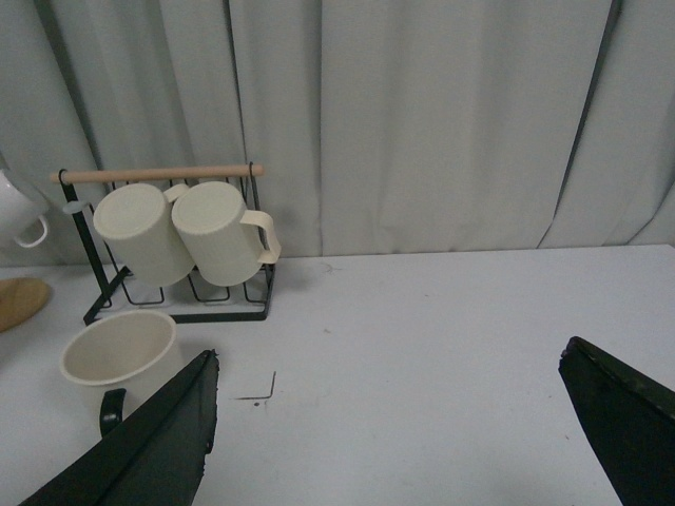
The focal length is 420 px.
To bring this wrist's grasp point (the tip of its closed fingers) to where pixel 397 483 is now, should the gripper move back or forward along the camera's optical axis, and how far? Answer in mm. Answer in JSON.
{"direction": "forward", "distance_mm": 238}

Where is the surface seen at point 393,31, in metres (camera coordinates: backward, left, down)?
(-0.455, -0.061, -0.248)

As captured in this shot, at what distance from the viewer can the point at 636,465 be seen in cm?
7.8

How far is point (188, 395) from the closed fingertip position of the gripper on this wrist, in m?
0.042

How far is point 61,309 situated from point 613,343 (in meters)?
0.683

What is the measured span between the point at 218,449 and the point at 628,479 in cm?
35.4

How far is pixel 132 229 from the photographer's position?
0.413 meters

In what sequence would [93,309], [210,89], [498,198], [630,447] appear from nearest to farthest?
[630,447]
[210,89]
[93,309]
[498,198]

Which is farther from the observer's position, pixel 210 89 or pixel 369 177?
pixel 369 177

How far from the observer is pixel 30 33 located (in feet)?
1.482

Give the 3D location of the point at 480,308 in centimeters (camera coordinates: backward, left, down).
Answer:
(-53.1, -18.0, 6.4)

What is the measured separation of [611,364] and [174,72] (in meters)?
0.517

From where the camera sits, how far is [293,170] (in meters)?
0.552

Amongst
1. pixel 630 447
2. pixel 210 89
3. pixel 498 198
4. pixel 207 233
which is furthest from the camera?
pixel 498 198

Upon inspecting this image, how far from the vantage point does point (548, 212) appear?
1.979 ft

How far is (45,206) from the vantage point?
1.720ft

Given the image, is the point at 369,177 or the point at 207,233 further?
the point at 369,177

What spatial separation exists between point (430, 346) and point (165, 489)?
42.7 cm

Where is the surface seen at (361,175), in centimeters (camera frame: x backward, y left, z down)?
(-55.9, -3.1, -11.0)

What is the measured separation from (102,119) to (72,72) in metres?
0.058

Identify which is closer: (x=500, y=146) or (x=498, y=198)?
(x=500, y=146)

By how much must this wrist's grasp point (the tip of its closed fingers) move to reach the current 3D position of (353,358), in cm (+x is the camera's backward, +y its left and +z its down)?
(-36.1, -1.0, 8.8)

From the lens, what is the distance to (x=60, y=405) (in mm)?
413

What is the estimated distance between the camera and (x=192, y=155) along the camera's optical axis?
54.5 centimetres

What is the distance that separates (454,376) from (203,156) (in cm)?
39.8

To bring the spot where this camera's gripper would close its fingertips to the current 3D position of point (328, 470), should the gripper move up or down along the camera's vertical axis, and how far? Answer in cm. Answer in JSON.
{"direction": "down", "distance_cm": 15.6}

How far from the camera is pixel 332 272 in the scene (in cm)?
61.2
